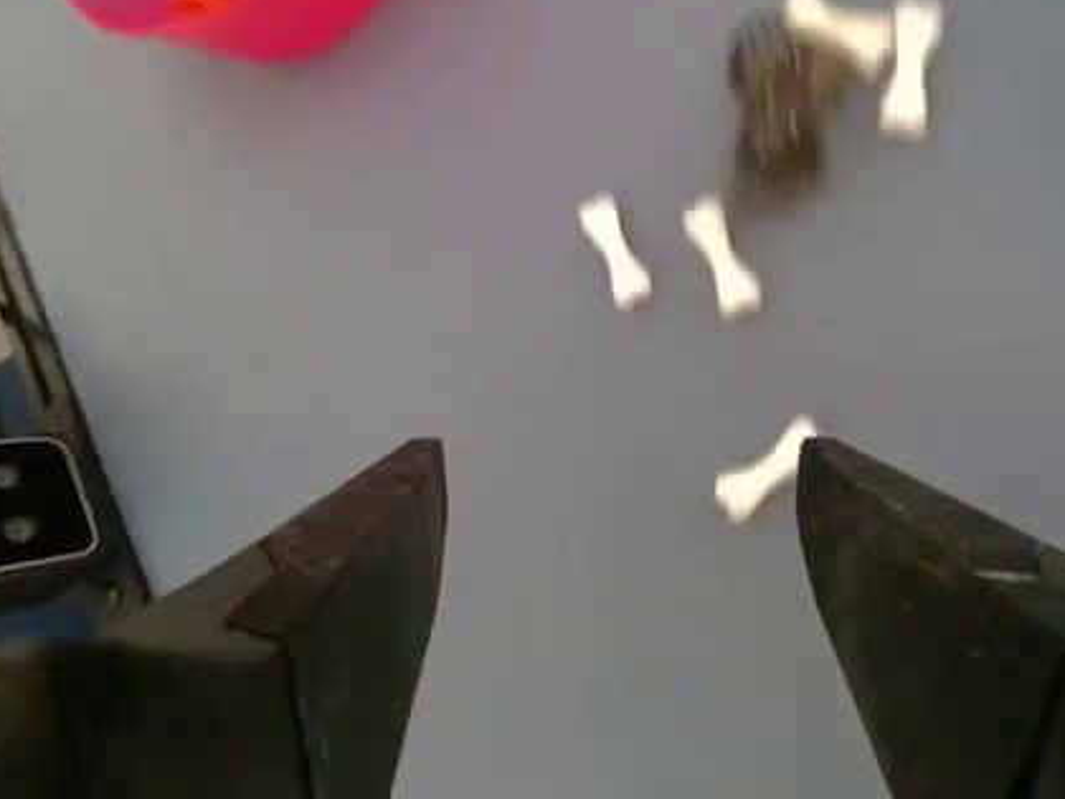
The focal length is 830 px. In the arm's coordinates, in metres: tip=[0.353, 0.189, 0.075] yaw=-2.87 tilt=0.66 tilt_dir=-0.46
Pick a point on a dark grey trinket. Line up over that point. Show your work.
Dark grey trinket: pixel (779, 92)
Going straight down, the gripper lands at: (779, 451)
Offset right in the image ~ 0.003 m
Offset up in the image ~ 0.075 m
Image right, in the arm's axes = (cos(yaw), sin(yaw)) = (cos(-2.87), sin(-2.87)) = (-0.963, -0.268)
Image up, in the arm's axes = (-sin(yaw), cos(yaw)) = (0.268, -0.963)
Move = offset right * image right + offset up * image up = 0.003 * (-0.963, -0.268) + 0.075 * (0.268, -0.963) = (0.017, -0.073) m
New position = tip + move = (0.353, 0.189) + (0.017, -0.073) = (0.370, 0.116) m
Length of the move = sqrt(0.017**2 + (-0.073)**2) = 0.075 m
Lined up before moving (within 0.02 m)? 0.075 >= 0.02, so no
